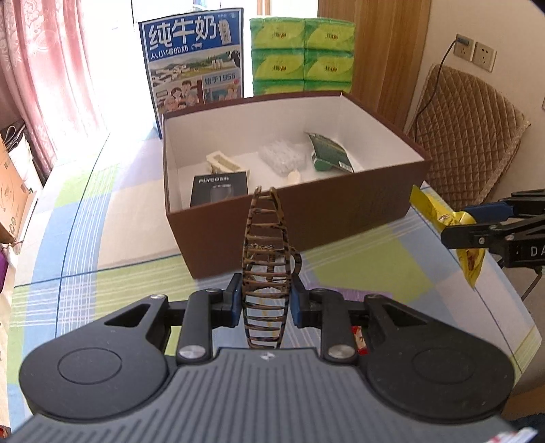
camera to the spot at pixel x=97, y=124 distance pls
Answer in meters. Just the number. 1.223
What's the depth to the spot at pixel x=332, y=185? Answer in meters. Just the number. 0.259
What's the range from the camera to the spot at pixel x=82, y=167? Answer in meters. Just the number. 0.471
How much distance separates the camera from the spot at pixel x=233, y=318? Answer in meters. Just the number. 0.097
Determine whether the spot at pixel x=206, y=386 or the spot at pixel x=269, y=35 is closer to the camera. spot at pixel x=206, y=386
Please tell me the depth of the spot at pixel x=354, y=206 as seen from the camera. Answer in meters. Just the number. 0.300
